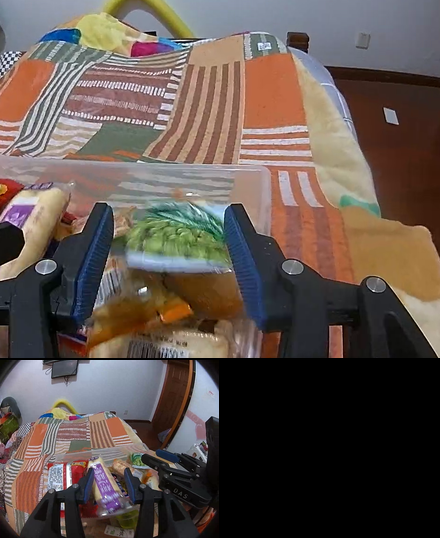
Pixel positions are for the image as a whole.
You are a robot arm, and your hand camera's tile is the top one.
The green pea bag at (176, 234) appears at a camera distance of 0.13 metres.
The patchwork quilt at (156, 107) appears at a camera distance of 0.47 metres.
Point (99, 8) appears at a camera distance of 1.19 metres.
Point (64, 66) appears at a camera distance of 0.54 metres.
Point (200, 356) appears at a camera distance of 0.12 metres.
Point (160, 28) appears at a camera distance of 1.31 metres.
